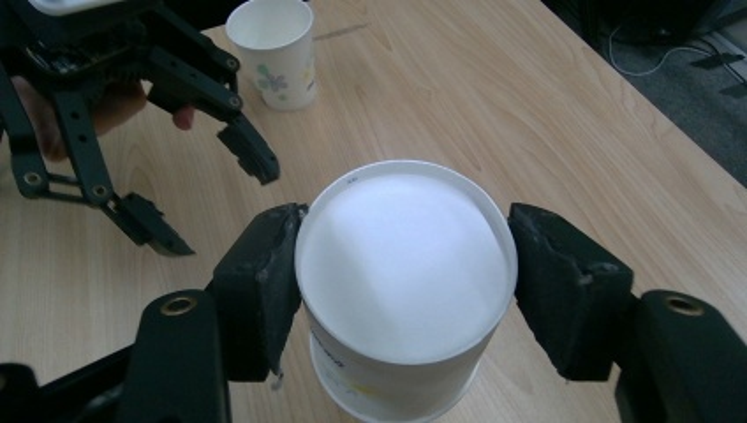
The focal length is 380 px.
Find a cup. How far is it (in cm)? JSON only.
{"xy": [406, 249], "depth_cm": 9.0}
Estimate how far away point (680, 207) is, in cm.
30.7
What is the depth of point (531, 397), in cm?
24.5
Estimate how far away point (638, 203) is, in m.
0.310
